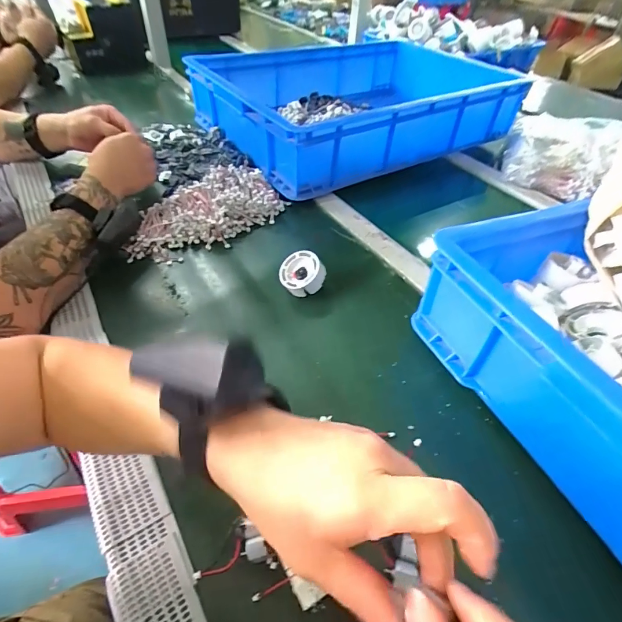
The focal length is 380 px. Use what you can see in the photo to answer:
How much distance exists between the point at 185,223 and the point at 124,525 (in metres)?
0.389

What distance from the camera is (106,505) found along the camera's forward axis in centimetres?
32.3

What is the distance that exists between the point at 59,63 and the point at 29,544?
4.264 ft

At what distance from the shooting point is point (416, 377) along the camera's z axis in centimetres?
41.1

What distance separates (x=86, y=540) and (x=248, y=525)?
0.938 meters

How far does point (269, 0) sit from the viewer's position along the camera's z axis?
1796 mm

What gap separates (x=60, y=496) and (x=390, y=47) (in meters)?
1.331

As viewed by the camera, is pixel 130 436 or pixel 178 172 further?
pixel 178 172

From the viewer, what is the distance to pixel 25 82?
931 millimetres

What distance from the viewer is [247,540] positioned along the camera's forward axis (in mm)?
299

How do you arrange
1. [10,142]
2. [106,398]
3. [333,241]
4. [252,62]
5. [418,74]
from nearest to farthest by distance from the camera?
[106,398]
[333,241]
[10,142]
[252,62]
[418,74]

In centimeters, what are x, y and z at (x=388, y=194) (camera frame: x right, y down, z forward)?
(15.4, -23.0, 75.1)

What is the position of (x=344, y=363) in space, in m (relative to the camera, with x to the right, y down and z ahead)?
(0.038, 0.059, 0.423)

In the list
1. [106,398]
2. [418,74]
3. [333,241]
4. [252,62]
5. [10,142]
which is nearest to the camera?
[106,398]

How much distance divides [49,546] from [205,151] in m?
1.009

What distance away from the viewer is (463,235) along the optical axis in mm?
359

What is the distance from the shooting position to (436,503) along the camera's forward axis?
0.479 ft

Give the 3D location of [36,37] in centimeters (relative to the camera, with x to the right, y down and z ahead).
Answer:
(-72.8, -72.6, 101.0)

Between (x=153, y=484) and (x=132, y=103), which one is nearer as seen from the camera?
(x=153, y=484)

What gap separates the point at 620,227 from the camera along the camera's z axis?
13.02 inches

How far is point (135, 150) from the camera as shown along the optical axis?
566 millimetres

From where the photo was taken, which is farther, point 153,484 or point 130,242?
point 130,242

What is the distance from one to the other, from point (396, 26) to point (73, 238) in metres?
1.159
